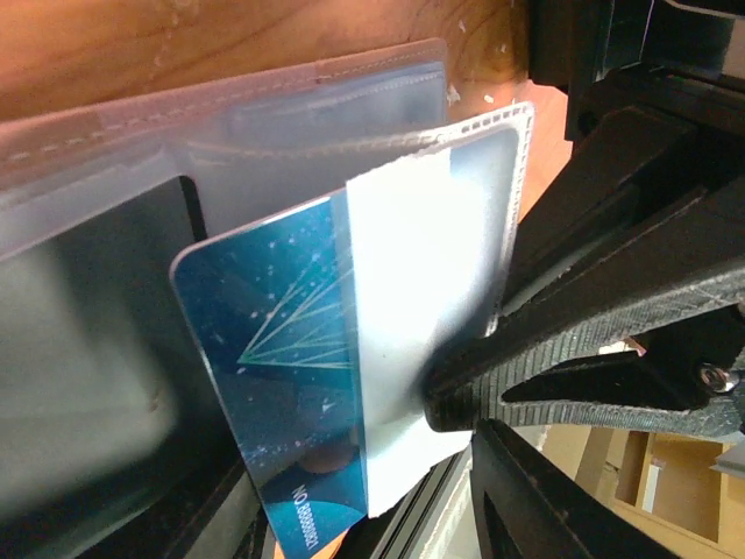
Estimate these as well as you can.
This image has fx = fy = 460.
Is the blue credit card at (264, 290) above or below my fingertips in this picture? above
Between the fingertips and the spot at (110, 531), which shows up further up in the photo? the fingertips
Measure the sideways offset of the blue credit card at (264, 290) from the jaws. left: 1.5 centimeters
